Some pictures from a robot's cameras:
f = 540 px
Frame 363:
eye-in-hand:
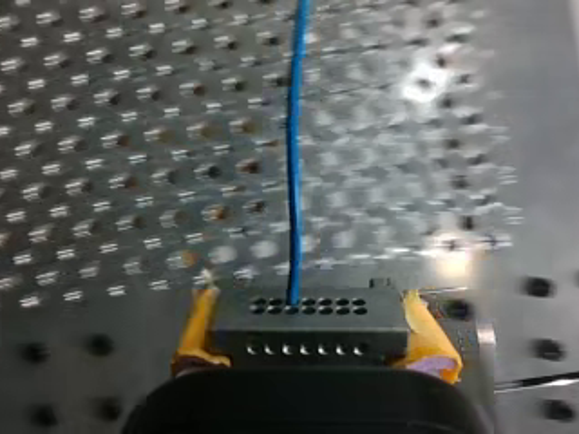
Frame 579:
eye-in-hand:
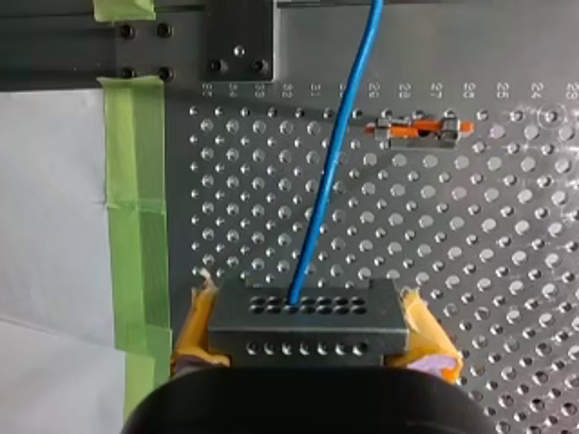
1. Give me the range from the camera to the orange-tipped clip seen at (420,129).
about 20.5 centimetres
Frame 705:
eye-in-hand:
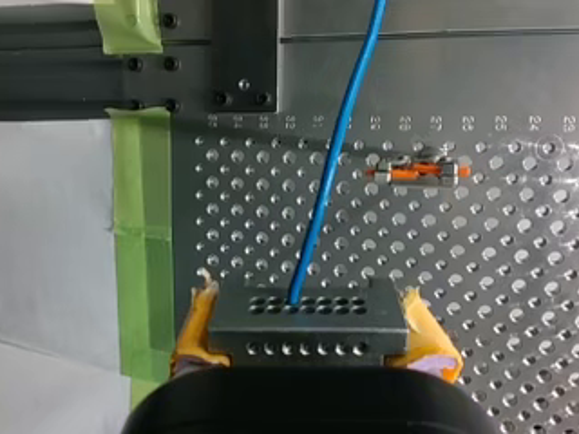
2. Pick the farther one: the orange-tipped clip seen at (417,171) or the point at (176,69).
the point at (176,69)
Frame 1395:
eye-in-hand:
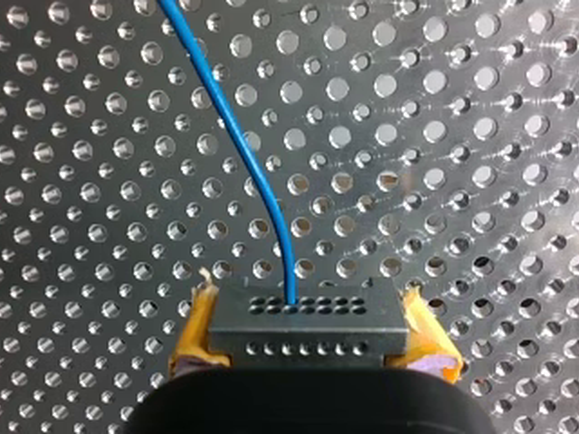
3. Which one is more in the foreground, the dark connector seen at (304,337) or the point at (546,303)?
the dark connector seen at (304,337)
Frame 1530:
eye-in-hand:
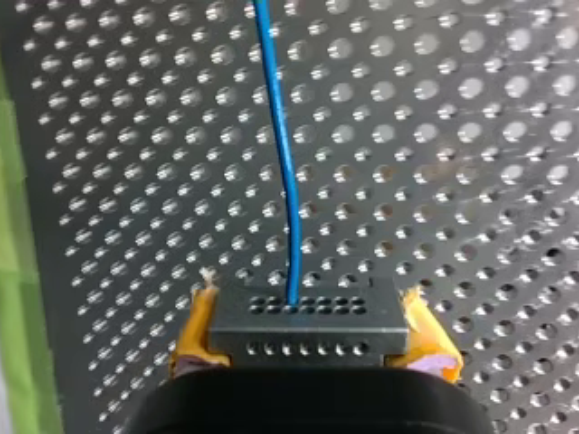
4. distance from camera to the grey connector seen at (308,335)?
about 10.8 centimetres
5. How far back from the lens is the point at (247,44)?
about 27.3 centimetres
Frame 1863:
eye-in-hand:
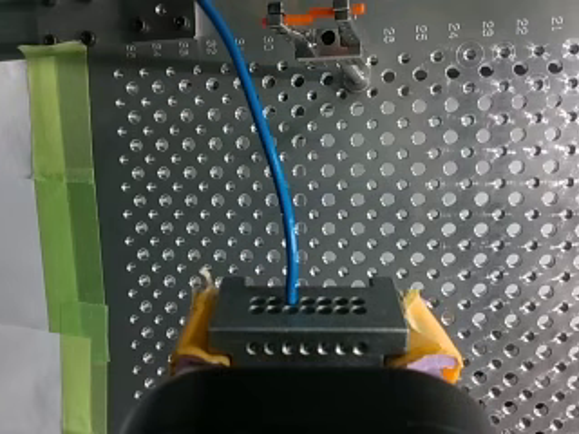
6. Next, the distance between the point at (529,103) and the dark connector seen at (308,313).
about 28.3 centimetres
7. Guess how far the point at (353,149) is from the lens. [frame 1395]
about 23.7 centimetres
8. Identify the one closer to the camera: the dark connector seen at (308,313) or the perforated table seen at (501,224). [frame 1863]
the dark connector
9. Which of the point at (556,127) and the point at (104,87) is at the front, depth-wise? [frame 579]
the point at (556,127)
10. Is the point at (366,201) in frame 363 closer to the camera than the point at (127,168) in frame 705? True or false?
true
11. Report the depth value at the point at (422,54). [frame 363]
about 26.6 centimetres
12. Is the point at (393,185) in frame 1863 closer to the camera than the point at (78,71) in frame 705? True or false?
true
